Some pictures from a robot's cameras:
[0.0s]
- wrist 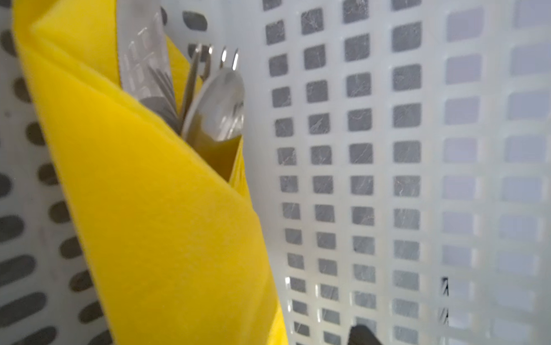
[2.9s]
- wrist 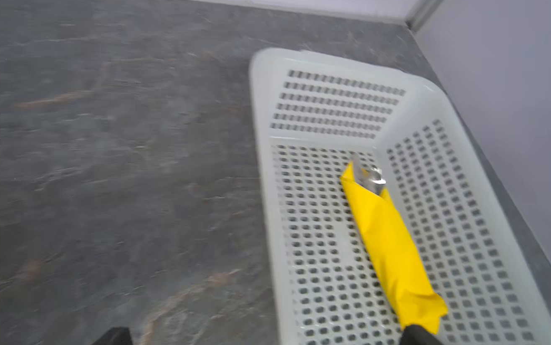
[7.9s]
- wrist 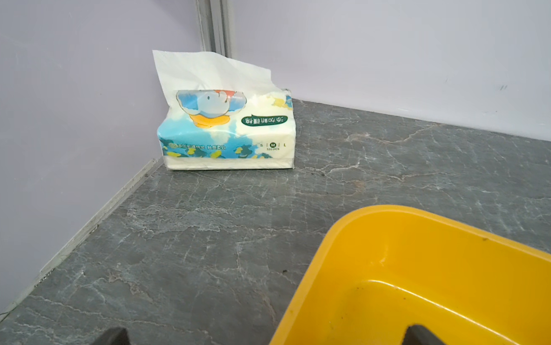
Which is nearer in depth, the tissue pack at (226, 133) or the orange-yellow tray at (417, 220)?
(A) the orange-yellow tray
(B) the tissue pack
A
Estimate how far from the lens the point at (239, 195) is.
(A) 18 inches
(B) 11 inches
B
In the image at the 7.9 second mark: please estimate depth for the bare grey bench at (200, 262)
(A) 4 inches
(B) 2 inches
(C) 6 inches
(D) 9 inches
D
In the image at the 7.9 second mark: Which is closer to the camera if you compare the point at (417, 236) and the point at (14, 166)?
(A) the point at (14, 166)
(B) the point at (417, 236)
B
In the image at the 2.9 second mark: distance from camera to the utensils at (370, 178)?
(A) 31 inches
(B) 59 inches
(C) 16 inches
C
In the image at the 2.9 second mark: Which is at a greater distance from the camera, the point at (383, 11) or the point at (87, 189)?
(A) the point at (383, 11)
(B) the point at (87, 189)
A
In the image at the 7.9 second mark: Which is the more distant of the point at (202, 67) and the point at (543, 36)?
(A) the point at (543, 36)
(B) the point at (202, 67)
A
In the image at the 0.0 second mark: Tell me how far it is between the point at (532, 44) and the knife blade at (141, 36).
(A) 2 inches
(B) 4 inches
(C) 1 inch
B
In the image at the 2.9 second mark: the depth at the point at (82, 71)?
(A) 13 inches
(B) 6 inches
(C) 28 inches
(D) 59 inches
A
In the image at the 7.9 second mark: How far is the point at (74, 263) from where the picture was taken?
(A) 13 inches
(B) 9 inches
B
